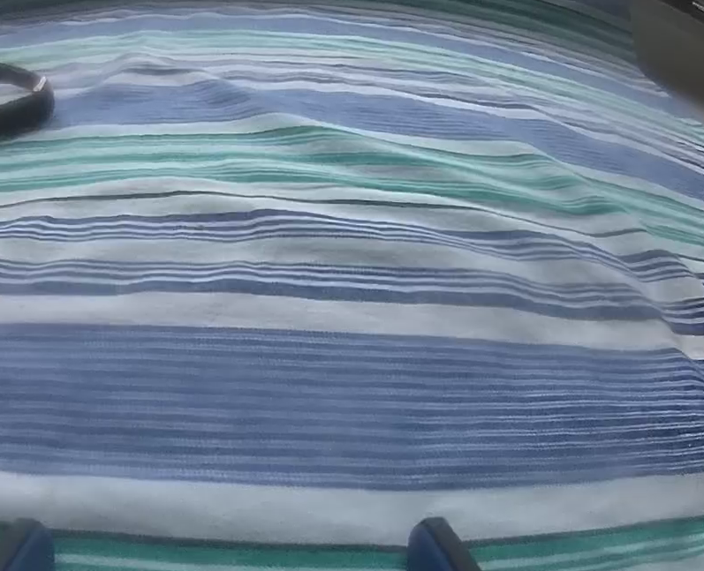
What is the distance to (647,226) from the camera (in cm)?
26.2

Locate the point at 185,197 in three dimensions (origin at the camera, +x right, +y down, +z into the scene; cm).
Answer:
(-6.5, -3.6, 20.8)

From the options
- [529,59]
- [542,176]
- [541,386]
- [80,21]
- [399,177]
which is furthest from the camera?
[529,59]

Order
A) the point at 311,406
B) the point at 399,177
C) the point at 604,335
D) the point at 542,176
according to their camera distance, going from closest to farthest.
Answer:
the point at 311,406
the point at 604,335
the point at 399,177
the point at 542,176

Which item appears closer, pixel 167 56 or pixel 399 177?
pixel 399 177

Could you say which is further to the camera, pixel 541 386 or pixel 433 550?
pixel 541 386

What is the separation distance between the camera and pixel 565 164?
29.4 centimetres

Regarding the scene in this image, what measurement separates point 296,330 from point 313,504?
5.7 cm

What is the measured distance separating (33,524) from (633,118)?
506 mm

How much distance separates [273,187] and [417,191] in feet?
0.204

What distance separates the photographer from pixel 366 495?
12.4 cm

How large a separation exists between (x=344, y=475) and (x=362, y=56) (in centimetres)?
34.0

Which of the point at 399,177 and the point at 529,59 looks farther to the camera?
the point at 529,59

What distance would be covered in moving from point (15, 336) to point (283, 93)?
0.707 ft

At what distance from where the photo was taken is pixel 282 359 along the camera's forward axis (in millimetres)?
151

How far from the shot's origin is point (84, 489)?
0.110 m

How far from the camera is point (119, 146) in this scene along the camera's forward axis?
238 millimetres

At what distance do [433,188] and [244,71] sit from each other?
167 millimetres

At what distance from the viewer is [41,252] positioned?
172 mm

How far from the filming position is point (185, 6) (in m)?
0.480

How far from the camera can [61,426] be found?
0.397ft

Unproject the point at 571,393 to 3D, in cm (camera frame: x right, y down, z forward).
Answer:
(7.1, 3.1, 16.1)

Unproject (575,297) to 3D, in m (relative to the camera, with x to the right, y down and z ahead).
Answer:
(0.087, 0.002, 0.199)
